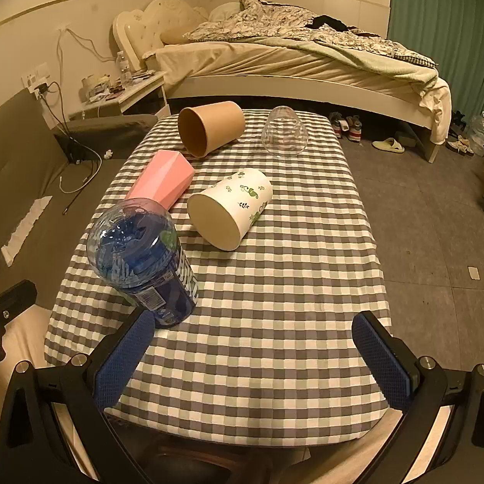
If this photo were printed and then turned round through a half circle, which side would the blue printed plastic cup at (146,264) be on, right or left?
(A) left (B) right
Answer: B
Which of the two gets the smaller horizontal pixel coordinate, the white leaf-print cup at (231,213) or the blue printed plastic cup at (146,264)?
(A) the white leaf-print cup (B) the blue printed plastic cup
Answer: B
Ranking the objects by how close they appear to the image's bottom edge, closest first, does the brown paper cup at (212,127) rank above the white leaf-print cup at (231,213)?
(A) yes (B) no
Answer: B
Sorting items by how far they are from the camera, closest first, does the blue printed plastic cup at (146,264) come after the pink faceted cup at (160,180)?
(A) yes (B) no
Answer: B
